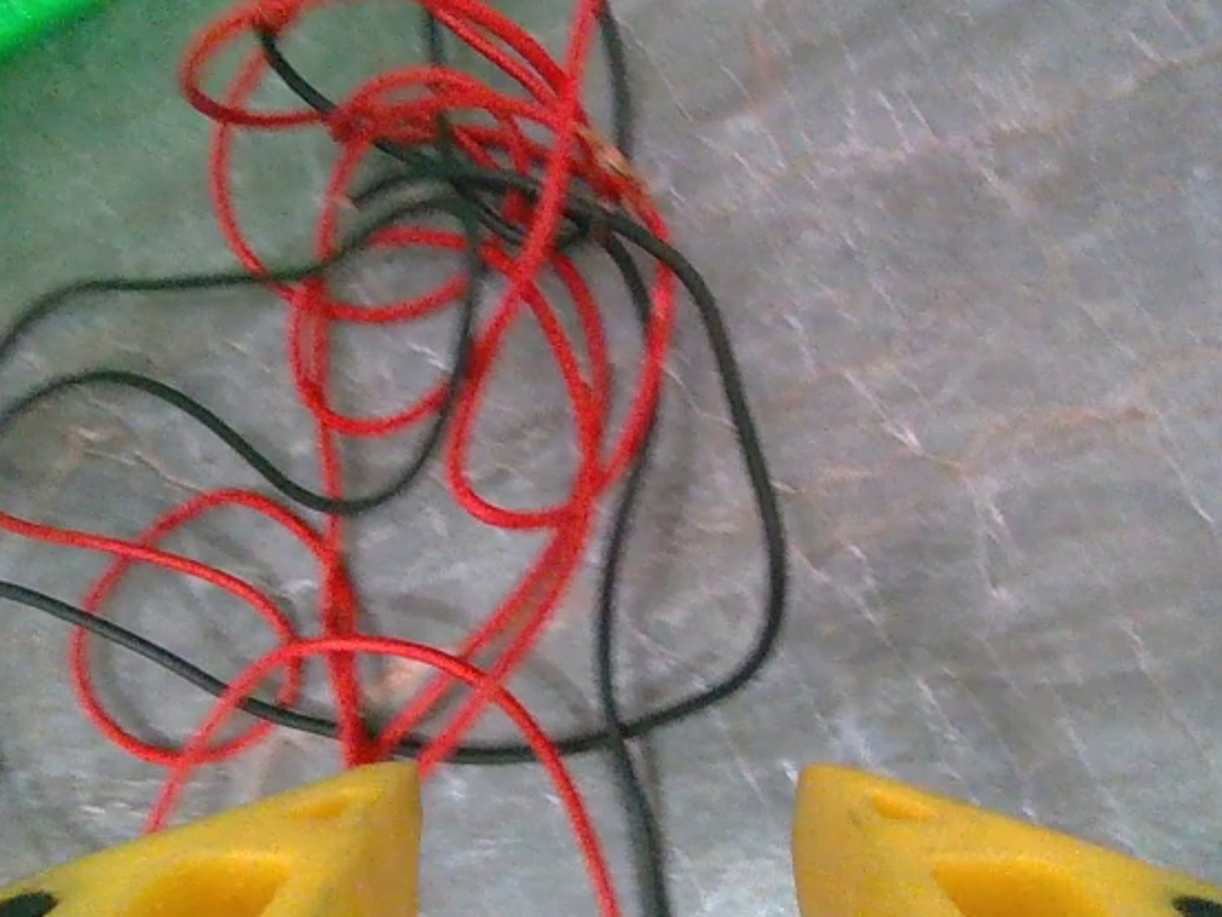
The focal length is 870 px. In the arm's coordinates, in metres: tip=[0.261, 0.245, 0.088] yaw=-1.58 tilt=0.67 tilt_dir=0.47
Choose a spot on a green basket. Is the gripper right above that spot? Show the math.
Green basket: pixel (1, 23)
Going straight down, the gripper lands at: (740, 716)
Offset right in the image ≈ -0.187 m
Offset up in the image ≈ 0.170 m
Image right, in the arm's axes = (cos(yaw), sin(yaw)) = (cos(-1.58), sin(-1.58)) = (-0.009, -1.000)
Image up, in the arm's axes = (-sin(yaw), cos(yaw)) = (1.000, -0.009)
Move = offset right × image right + offset up × image up = -0.187 × (-0.009, -1.000) + 0.170 × (1.000, -0.009) = (0.172, 0.185) m
New position = tip + move = (0.261, 0.245) + (0.172, 0.185) = (0.433, 0.430) m
Distance to move = √(0.172² + 0.185²) = 0.253 m
Lined up (within 0.02 m)? 0.253 ≥ 0.02, so no
